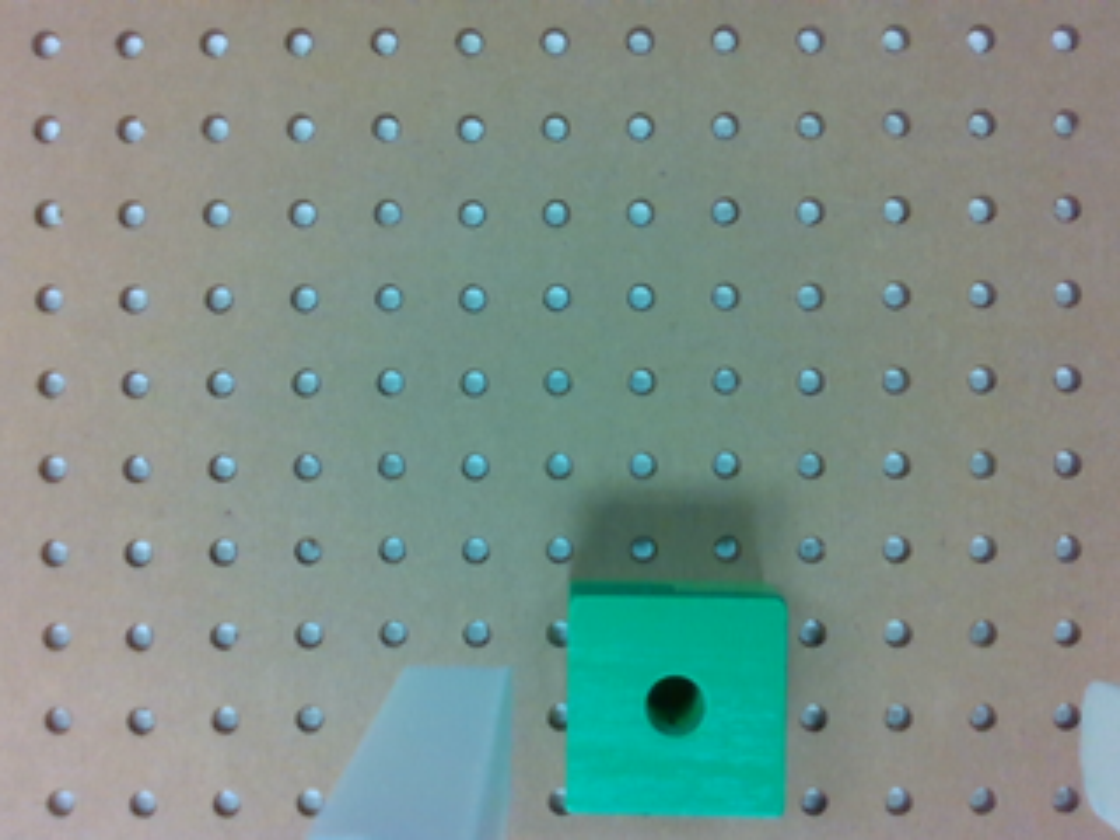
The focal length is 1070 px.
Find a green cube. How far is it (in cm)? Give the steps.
Location: (673, 663)
Endpoints: (568, 701), (782, 701)
Size in the image = 782 - 568 = 214 px
Actual size ≈ 5.9 cm
Distance from the camera = focal length * actual size / size in the image = 1070 * 5.9 / 214 = 29.5 cm
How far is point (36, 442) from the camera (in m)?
0.326
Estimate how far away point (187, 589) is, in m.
0.327
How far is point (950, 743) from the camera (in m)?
0.326
